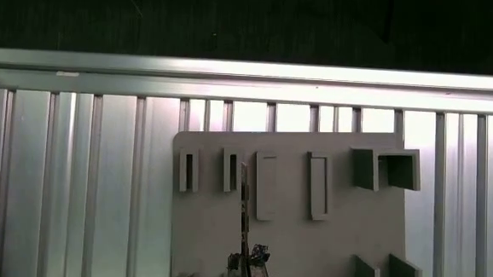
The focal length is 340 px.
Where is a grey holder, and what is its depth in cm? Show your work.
Pixel: (333, 233)
Opposite edges: (173, 220), (403, 223)
Size in pixels = √((403 − 173)² + (223 − 220)²) = 230 px
Actual size ≈ 20.5 cm
Depth = focal length × actual size / size in pixels = 340 × 20.5 / 230 = 30.3 cm
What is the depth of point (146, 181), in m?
0.30
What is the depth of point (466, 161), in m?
0.31
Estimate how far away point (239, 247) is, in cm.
29.5
